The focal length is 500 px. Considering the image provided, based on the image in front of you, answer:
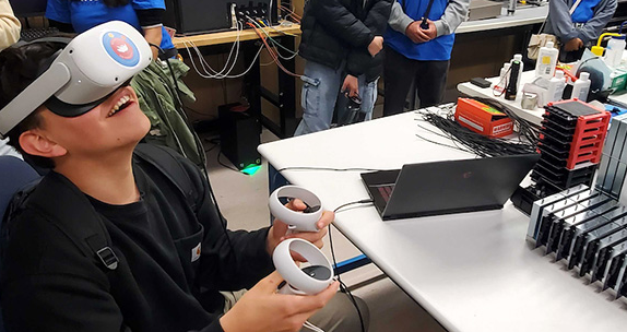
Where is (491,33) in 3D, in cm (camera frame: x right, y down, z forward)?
(137, -103, 382)

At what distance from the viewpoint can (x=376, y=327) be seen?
2001mm

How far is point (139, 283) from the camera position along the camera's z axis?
3.23 feet

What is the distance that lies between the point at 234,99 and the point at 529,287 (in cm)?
291

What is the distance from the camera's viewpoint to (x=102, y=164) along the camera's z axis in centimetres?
93

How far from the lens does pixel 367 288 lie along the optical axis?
2.18 metres

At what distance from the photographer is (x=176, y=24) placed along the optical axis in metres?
2.78

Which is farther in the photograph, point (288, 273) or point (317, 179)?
point (317, 179)

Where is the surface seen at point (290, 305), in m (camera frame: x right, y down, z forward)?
(-0.04, 0.23, 0.84)

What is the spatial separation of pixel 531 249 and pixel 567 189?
0.69 feet

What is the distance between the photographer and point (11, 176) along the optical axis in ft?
3.42

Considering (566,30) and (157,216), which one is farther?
(566,30)

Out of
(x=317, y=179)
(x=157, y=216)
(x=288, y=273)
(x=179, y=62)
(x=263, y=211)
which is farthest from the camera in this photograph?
(x=263, y=211)

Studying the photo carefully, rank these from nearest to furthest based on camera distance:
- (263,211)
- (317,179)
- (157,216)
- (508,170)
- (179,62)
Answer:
(157,216) → (508,170) → (317,179) → (179,62) → (263,211)

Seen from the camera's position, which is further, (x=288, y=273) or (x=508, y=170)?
(x=508, y=170)

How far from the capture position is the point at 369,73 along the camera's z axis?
267 centimetres

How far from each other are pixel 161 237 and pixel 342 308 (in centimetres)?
54

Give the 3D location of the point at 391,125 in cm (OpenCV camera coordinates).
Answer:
(29, -15, 182)

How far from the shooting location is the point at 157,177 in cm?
110

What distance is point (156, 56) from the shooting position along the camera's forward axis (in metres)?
2.30

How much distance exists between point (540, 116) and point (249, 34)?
1.71 meters

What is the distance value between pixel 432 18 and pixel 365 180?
1.69 metres

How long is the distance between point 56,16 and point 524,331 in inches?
88.4
